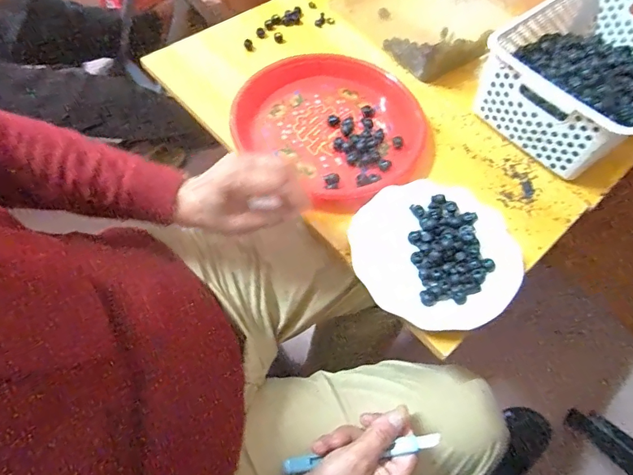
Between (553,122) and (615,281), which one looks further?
(615,281)

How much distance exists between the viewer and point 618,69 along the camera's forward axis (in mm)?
565

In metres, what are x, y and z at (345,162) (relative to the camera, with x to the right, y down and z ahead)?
(0.038, -0.097, 0.551)

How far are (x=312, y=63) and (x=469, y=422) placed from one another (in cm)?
51.6

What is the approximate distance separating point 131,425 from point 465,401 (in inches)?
13.38

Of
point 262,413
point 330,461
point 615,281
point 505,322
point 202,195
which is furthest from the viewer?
point 505,322

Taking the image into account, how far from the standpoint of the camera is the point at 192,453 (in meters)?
0.40

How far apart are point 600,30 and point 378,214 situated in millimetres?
502

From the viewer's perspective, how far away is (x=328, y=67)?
2.056 feet

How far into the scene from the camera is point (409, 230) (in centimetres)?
49.8

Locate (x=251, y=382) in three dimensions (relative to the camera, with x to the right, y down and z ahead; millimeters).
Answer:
(-67, 152, 445)

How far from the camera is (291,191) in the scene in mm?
409

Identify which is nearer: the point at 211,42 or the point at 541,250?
the point at 541,250

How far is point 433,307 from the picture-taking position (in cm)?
44.9

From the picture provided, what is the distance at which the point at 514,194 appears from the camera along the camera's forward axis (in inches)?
21.65

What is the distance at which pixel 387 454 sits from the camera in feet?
1.27

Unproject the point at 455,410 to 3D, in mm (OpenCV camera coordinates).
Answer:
(151, 187, 455)

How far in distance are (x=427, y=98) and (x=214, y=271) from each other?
0.40 metres

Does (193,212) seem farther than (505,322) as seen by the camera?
No

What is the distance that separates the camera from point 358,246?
47.9cm

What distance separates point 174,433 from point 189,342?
0.274ft

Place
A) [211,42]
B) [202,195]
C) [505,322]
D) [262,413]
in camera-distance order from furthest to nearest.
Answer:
[505,322] → [211,42] → [262,413] → [202,195]

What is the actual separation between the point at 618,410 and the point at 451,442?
28.98 inches
